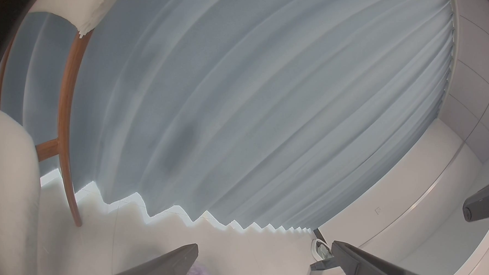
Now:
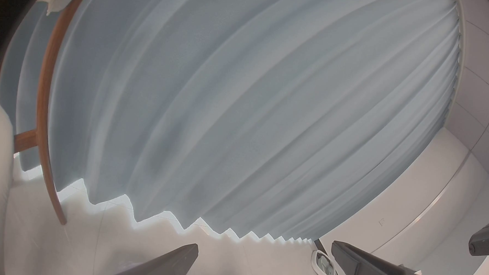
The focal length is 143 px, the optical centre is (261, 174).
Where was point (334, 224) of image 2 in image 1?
[332, 213]
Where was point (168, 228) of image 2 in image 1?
[178, 221]
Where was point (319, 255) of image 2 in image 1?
[318, 243]
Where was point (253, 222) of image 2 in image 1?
[256, 213]
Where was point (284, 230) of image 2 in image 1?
[284, 219]
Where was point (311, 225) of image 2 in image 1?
[309, 215]
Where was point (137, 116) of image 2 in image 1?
[152, 122]
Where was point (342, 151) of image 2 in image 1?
[336, 145]
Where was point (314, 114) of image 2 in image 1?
[309, 114]
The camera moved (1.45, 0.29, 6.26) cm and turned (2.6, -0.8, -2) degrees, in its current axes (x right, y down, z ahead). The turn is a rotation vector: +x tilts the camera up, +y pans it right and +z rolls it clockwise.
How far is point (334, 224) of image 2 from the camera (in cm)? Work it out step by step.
In image 1: (332, 213)
Lens distortion: too large to triangulate
Estimated depth ≈ 161.5 cm
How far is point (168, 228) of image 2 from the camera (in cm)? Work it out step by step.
In image 1: (178, 221)
Lens distortion: too large to triangulate
Estimated depth ≈ 58.2 cm
